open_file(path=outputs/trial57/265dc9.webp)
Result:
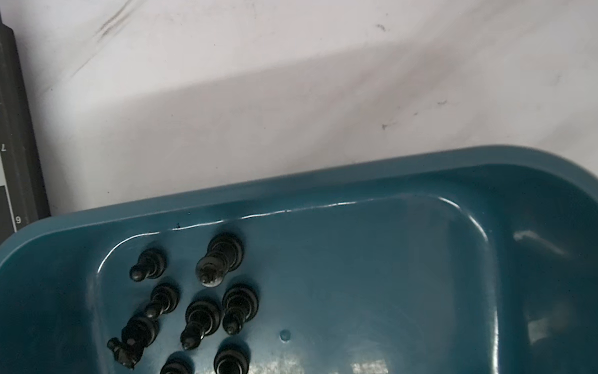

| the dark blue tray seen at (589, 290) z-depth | 137 mm |
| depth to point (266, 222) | 178 mm |
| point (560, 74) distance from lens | 182 mm |
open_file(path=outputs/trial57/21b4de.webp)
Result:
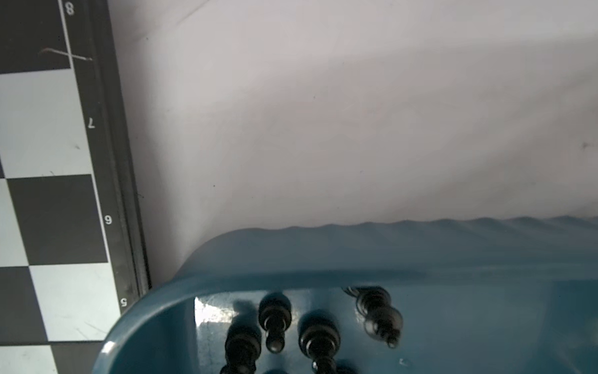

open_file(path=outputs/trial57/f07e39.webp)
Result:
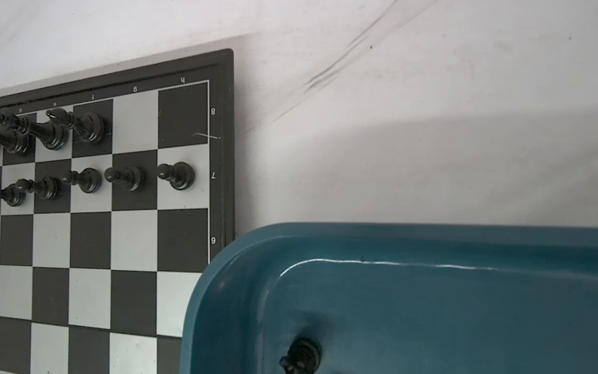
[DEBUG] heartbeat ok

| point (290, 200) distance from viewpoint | 201 mm |
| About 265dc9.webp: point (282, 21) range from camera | 176 mm |
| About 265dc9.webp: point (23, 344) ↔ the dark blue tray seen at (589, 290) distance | 230 mm |
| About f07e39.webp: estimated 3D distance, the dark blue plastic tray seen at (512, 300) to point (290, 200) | 117 mm |
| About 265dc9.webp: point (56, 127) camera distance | 174 mm |
